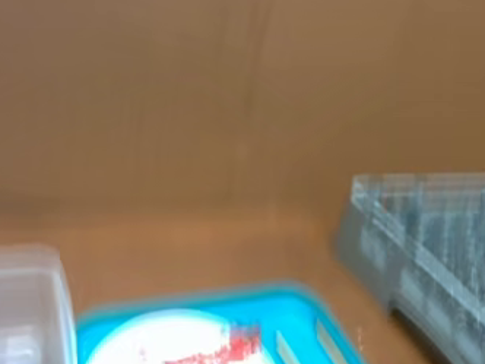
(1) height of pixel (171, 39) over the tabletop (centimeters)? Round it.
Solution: 26 centimeters
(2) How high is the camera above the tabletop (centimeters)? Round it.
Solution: 40 centimeters
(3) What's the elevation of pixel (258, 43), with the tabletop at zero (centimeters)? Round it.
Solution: 27 centimeters
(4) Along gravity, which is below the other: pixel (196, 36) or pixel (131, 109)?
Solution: Pixel (131, 109)
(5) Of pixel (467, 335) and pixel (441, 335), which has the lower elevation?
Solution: Pixel (441, 335)
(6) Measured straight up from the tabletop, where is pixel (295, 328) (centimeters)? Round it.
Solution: 0 centimeters
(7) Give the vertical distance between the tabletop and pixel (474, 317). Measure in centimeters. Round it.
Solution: 10 centimeters
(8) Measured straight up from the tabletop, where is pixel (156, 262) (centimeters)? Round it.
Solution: 0 centimeters
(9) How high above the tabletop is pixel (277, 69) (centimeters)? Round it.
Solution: 24 centimeters
